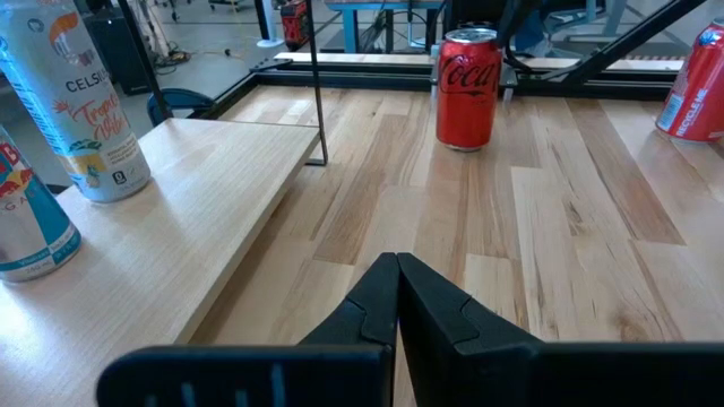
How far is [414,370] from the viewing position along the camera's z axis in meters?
0.084

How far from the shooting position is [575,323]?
248mm

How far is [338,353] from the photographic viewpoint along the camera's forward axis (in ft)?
0.114

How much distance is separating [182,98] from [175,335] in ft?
1.349

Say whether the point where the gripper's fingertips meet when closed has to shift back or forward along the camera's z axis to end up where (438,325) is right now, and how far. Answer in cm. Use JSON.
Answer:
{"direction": "back", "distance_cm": 4.5}

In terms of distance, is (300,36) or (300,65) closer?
(300,65)

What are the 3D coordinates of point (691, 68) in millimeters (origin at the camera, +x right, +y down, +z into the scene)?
(351, -148, 388)

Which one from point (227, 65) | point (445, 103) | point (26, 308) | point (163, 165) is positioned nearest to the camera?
point (26, 308)

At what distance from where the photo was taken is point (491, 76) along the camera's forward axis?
373 mm

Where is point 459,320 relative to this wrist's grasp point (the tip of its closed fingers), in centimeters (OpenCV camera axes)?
(0.7, 0.1, -4.4)

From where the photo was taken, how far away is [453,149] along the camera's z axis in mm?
438

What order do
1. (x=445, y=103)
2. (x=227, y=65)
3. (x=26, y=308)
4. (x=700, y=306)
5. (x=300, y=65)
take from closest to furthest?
1. (x=26, y=308)
2. (x=700, y=306)
3. (x=445, y=103)
4. (x=300, y=65)
5. (x=227, y=65)

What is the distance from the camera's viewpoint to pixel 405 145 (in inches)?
17.76

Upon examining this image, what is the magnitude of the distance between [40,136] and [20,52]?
3.130 metres

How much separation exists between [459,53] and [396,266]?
33.1cm

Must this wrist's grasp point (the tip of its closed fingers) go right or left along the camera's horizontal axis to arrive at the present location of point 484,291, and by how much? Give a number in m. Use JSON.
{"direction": "right", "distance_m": 0.080}

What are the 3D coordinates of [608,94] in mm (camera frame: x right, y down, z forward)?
(352, -163, 524)

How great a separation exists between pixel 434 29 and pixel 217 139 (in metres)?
2.552

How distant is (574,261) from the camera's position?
29.2 cm

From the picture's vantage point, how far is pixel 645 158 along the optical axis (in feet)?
1.313

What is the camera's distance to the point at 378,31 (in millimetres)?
2257

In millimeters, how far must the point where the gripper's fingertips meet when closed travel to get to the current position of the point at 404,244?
209

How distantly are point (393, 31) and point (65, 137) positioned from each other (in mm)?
2637

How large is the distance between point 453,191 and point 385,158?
0.096 meters

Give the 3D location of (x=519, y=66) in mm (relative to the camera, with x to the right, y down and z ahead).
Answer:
(244, -221, 572)

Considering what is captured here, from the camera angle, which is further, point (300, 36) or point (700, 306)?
point (300, 36)
